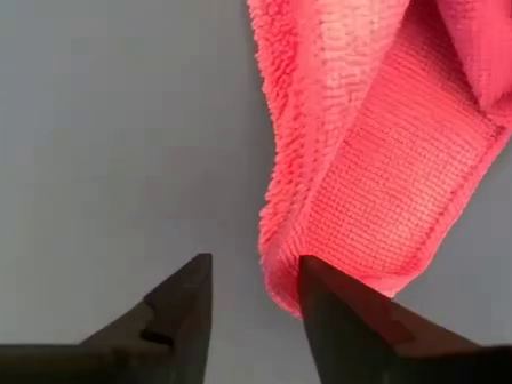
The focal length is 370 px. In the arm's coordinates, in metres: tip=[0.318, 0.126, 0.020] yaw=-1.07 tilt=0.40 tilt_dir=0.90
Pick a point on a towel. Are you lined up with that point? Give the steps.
Towel: at (406, 80)
Where the gripper would land: (253, 269)
Error right in the picture ≈ 0.049 m
Error up in the picture ≈ 0.061 m
Picture right, in the arm's axes = (cos(yaw), sin(yaw)) = (cos(-1.07), sin(-1.07)) = (0.480, -0.877)
Picture up, in the arm's axes = (-sin(yaw), cos(yaw)) = (0.877, 0.480)
Move = error right × picture right + error up × picture up = 0.049 × (0.480, -0.877) + 0.061 × (0.877, 0.480) = (0.077, -0.014) m
Goal = tip + move = (0.318, 0.126) + (0.077, -0.014) = (0.395, 0.112) m
Length of the move = √(0.077² + (-0.014)²) = 0.078 m
Lined up (within 0.02 m)? 0.078 ≥ 0.02, so no
